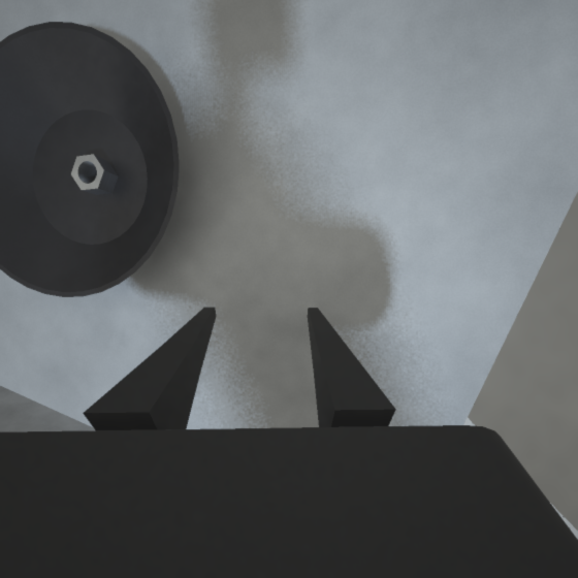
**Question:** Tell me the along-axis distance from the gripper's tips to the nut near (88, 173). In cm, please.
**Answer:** 5.5 centimetres.

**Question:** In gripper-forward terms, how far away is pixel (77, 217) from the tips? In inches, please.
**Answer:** 2.0 inches.

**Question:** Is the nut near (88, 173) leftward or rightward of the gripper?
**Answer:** Left.

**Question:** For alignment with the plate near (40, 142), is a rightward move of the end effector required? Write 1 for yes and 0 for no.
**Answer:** 0

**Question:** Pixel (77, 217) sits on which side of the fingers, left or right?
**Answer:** Left.

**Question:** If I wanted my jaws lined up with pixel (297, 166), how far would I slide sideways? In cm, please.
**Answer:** Right 2.2 centimetres.

